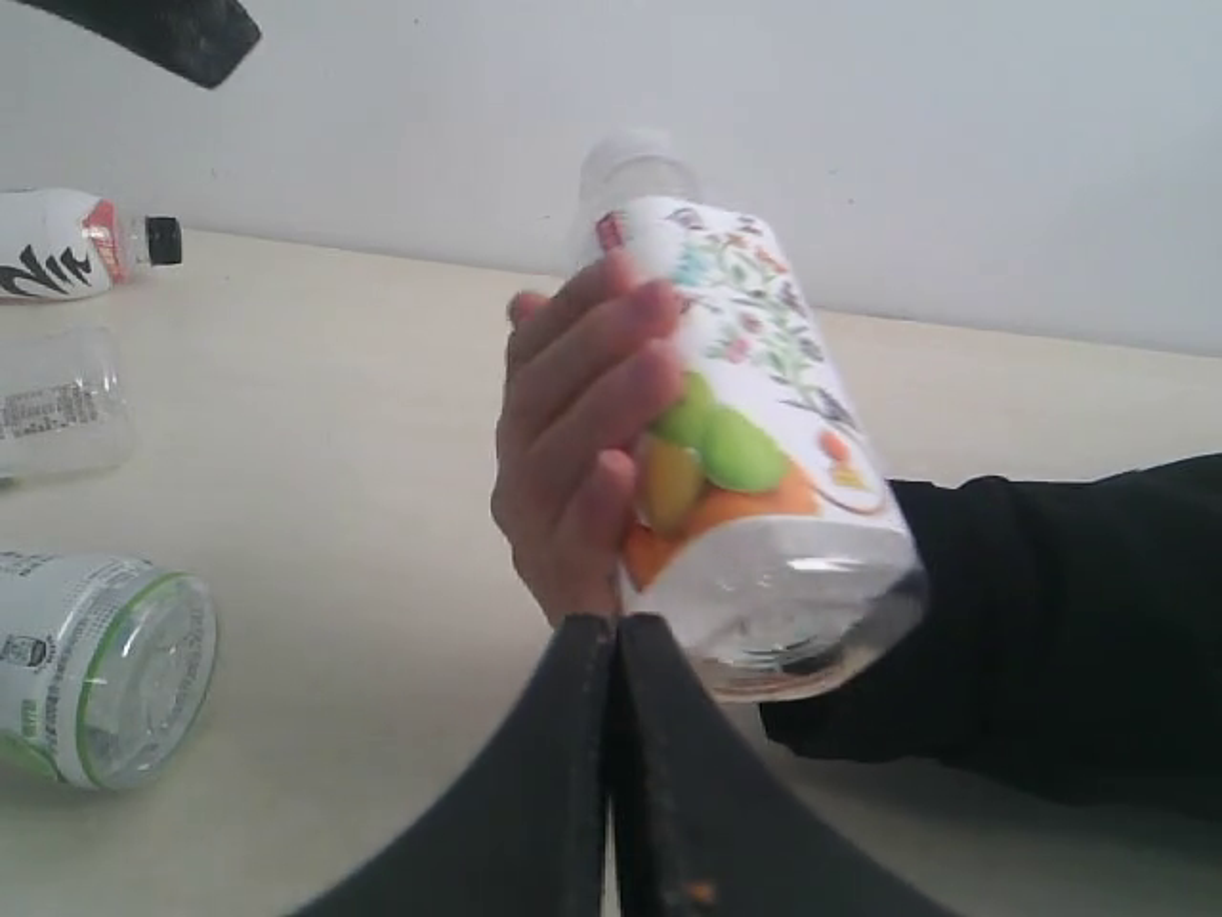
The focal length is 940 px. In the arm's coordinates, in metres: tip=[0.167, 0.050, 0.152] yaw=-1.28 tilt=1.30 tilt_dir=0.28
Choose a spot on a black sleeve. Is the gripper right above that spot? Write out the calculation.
Black sleeve: pixel (1058, 673)
Where the gripper would land: below the image
Offset right in the image: about 0.136 m
Offset up in the image: about 0.098 m
Image right, in the arm's axes = (cos(yaw), sin(yaw)) = (cos(-1.28), sin(-1.28)) = (0.287, -0.958)
Image up, in the arm's axes = (-sin(yaw), cos(yaw)) = (0.958, 0.287)
Move = offset right * image right + offset up * image up = 0.136 * (0.287, -0.958) + 0.098 * (0.958, 0.287) = (0.133, -0.102) m
New position = tip + move = (0.167, 0.050) + (0.133, -0.102) = (0.300, -0.052) m
Length of the move = sqrt(0.133^2 + (-0.102)^2) = 0.168 m
Lined up (within 0.02 m)? 0.168 >= 0.02, so no
